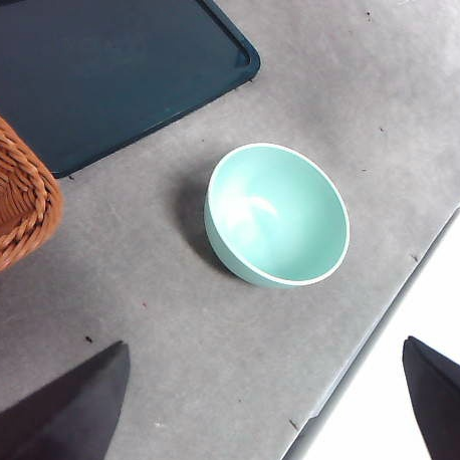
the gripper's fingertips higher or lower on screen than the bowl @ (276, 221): lower
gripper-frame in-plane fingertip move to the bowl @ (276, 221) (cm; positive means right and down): 0.7, 5.4
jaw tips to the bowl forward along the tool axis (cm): 28.2
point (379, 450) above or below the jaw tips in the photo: below
